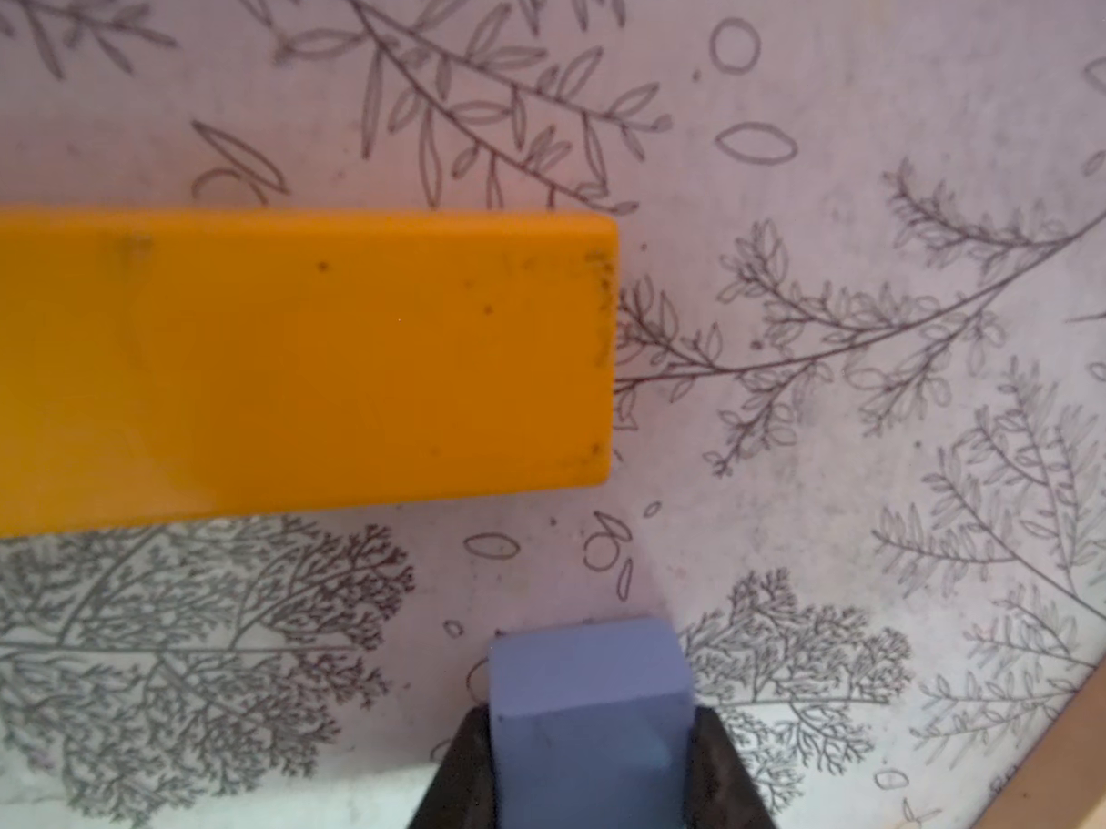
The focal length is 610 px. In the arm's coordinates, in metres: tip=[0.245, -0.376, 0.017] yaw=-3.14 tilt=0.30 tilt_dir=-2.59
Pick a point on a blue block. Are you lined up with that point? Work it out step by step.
Blue block: at (588, 698)
Spot straight below the gripper: (595, 729)
Offset right in the picture: about -0.004 m
Offset up in the picture: about 0.016 m
Picture right, in the arm's axes = (cos(yaw), sin(yaw)) = (cos(-3.14), sin(-3.14)) = (-1.000, -0.002)
Picture up, in the arm's axes = (-sin(yaw), cos(yaw)) = (0.002, -1.000)
Move = offset right * picture right + offset up * picture up = -0.004 * (-1.000, -0.002) + 0.016 * (0.002, -1.000) = (0.004, -0.016) m
Target = tip + move = (0.245, -0.376) + (0.004, -0.016) = (0.249, -0.392) m
Distance to move = sqrt(0.004^2 + (-0.016)^2) = 0.016 m
Lined up (within 0.02 m)? 0.016 < 0.02, so yes
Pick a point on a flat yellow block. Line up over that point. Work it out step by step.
Flat yellow block: at (172, 367)
Spot straight below the gripper: (595, 729)
Offset right in the picture: about -0.044 m
Offset up in the picture: about 0.061 m
Picture right, in the arm's axes = (cos(yaw), sin(yaw)) = (cos(-3.14), sin(-3.14)) = (-1.000, -0.002)
Picture up, in the arm's axes = (-sin(yaw), cos(yaw)) = (0.002, -1.000)
Move = offset right * picture right + offset up * picture up = -0.044 * (-1.000, -0.002) + 0.061 * (0.002, -1.000) = (0.044, -0.061) m
Target = tip + move = (0.245, -0.376) + (0.044, -0.061) = (0.289, -0.437) m
Distance to move = sqrt(0.044^2 + (-0.061)^2) = 0.075 m
Lined up to begin with (within 0.02 m)? 0.075 >= 0.02, so no
